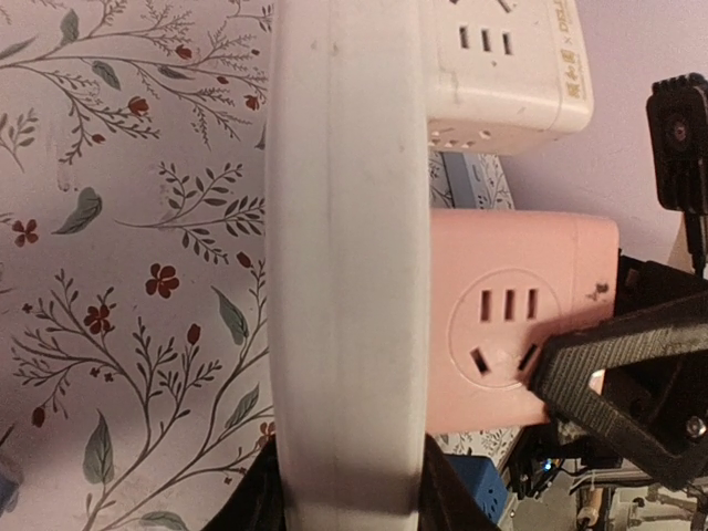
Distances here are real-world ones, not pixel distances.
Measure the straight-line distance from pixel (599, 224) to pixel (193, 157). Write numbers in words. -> Nineteen centimetres
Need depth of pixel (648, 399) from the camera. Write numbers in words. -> Eleven centimetres
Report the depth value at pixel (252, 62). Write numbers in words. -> Twenty-three centimetres
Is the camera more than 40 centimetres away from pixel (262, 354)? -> Nope
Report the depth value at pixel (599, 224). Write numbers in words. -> Nine centimetres
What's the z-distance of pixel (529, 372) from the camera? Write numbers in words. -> Eight centimetres
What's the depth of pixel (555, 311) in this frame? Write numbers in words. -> Eight centimetres
